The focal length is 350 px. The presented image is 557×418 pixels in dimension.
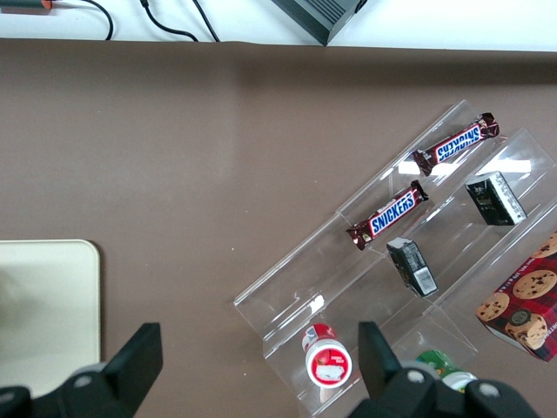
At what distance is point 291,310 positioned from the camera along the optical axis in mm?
579

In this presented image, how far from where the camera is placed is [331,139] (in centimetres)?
59.9

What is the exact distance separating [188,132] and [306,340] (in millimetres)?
385

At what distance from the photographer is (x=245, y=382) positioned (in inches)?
23.11

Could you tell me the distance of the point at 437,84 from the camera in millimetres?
610

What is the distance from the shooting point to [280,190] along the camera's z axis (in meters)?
0.592

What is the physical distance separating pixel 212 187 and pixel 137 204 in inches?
5.04

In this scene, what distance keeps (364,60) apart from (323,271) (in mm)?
374

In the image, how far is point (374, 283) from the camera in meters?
0.585

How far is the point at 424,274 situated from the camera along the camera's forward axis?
429 millimetres

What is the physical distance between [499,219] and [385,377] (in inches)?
16.99

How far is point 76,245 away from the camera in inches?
22.65

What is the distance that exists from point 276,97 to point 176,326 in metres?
0.425

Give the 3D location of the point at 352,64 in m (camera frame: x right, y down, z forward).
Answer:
(0.120, -0.249, 0.608)

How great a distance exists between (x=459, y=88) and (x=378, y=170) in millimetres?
204

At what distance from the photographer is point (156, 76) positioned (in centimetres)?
59.1

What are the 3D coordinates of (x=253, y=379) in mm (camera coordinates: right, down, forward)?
(-51, 293, 588)

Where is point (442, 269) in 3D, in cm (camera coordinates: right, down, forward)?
(26.6, 10.6, 58.2)
